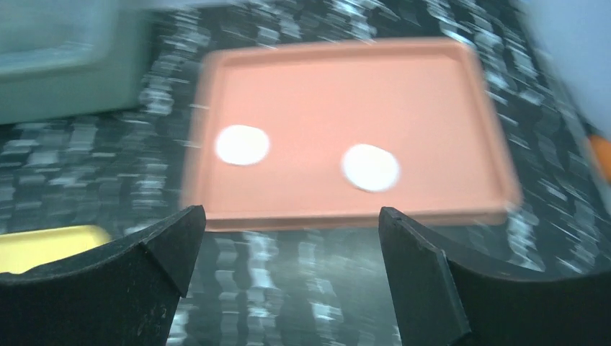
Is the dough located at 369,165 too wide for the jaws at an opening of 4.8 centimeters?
yes

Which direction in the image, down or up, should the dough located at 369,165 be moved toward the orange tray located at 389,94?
up

